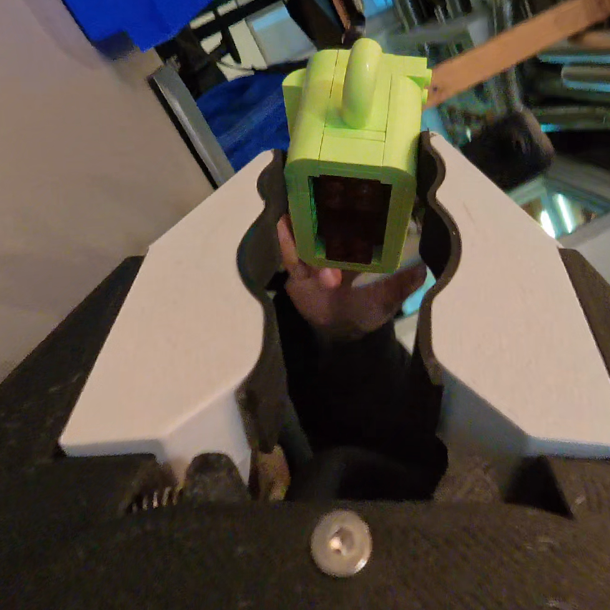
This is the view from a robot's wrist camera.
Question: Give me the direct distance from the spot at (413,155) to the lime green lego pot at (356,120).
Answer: Roughly 1.8 centimetres in a straight line.

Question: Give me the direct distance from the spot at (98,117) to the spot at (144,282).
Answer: Roughly 23.6 centimetres in a straight line.

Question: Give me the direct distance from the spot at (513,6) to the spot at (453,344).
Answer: Roughly 446.4 centimetres in a straight line.

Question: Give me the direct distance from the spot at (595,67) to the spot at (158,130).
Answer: Roughly 312.9 centimetres in a straight line.

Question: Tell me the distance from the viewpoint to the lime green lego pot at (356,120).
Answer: 12.2 centimetres.

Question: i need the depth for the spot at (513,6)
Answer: 346.2 centimetres from the camera.

